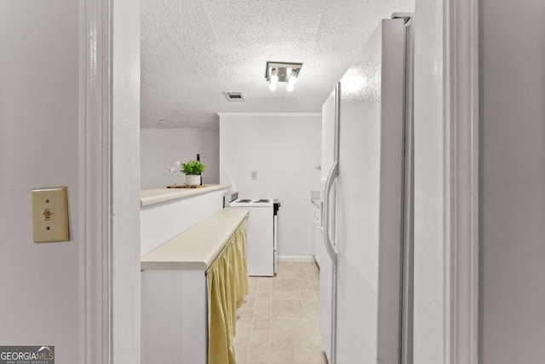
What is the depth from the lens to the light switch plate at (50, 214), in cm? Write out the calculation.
Edge pixels: (51, 187), (51, 242)
Physical size across the line of sight ≈ 10.6 cm
Size in the image = 242 − 187 = 55 px
Focal length ≈ 290 px
Distance = focal length × physical size / size in the image = 290 × 10.6 / 55 = 55.9 cm
